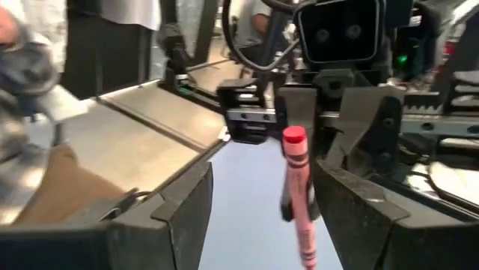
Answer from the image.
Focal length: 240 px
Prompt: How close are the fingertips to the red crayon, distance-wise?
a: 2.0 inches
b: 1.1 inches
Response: b

